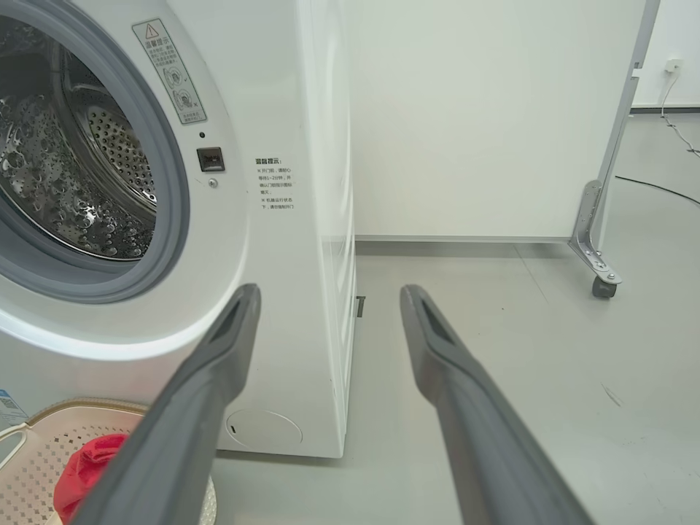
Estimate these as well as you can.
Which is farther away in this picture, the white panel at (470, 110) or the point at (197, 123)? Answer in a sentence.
As for the white panel at (470, 110) and the point at (197, 123), the farther away is the white panel at (470, 110).

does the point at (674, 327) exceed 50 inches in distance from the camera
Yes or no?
No

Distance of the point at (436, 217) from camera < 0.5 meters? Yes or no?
No

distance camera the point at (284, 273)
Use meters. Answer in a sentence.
The camera sees the point at (284, 273) at a depth of 0.33 meters.

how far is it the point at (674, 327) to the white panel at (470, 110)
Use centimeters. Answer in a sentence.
distance from the point at (674, 327) to the white panel at (470, 110) is roughly 61 centimeters

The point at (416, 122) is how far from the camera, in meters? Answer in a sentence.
The camera is separated from the point at (416, 122) by 0.81 meters.

